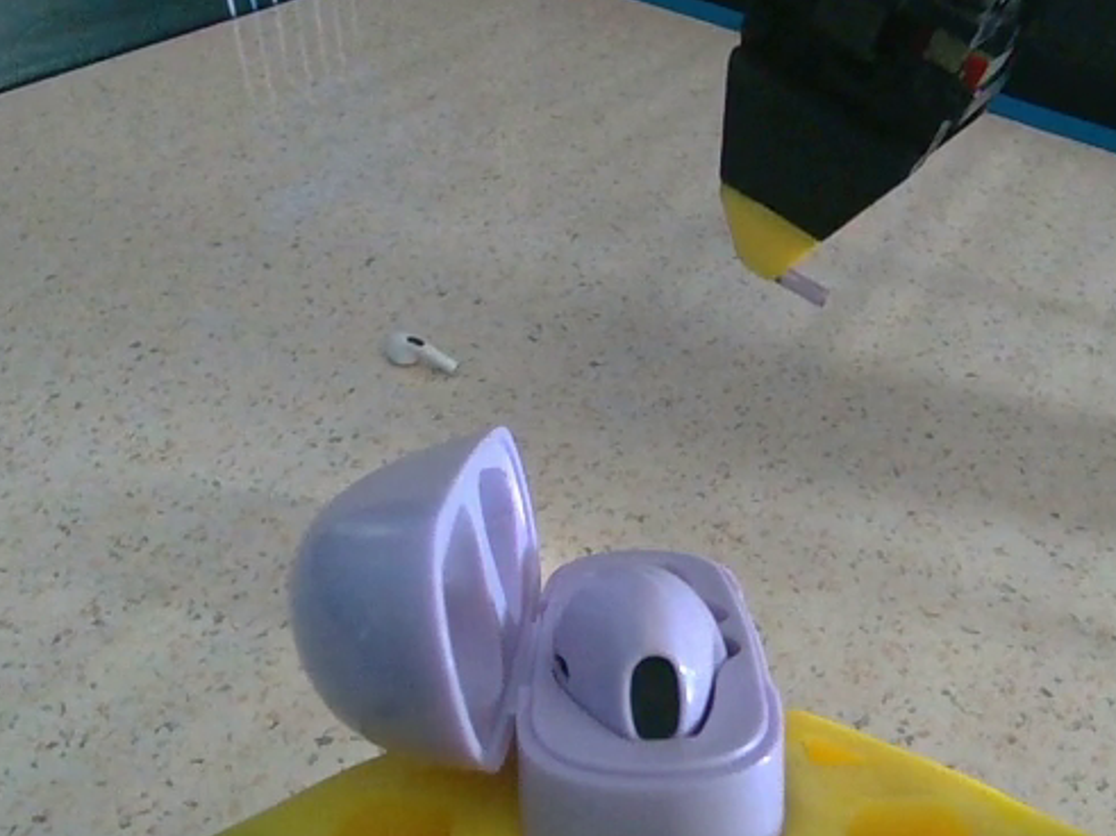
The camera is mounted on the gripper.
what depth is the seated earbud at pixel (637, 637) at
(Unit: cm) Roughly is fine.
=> 6
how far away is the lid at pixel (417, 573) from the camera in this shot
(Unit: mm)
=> 59
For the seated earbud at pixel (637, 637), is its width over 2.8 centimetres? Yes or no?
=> No.
